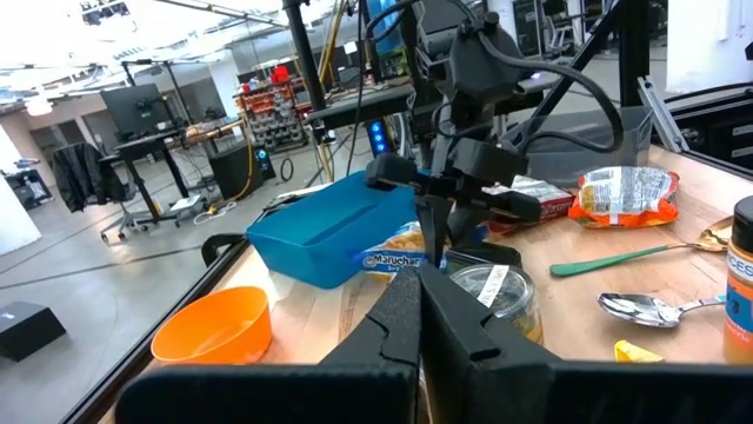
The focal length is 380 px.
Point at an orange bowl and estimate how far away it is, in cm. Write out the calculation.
Position in the image: (218, 330)
Endpoints: (162, 325), (270, 325)
Apparent span = 270 - 162 = 108 px
Actual span ~ 11.8 cm
Distance = focal length * actual span / apparent span = 380 * 11.8 / 108 = 41.5 cm
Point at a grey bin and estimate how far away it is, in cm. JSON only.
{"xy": [560, 160], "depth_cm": 55.9}
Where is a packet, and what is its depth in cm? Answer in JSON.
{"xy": [626, 194], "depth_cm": 43.1}
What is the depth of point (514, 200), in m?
0.400
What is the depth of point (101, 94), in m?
3.581
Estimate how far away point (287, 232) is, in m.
0.616
